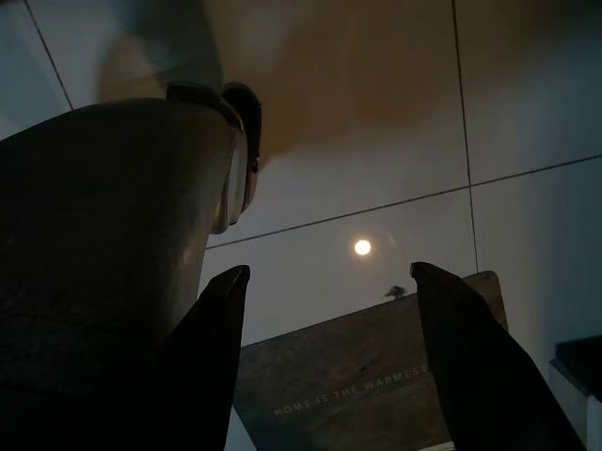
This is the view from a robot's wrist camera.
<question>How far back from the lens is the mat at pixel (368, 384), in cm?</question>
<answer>73.8 cm</answer>
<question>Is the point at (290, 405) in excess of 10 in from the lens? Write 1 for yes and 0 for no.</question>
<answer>1</answer>
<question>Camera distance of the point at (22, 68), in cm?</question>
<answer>53.0 cm</answer>
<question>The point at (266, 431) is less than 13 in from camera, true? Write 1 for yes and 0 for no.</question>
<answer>0</answer>
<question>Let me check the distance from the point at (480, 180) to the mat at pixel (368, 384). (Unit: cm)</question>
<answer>43.8 cm</answer>
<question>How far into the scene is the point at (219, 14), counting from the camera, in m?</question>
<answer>0.515 m</answer>
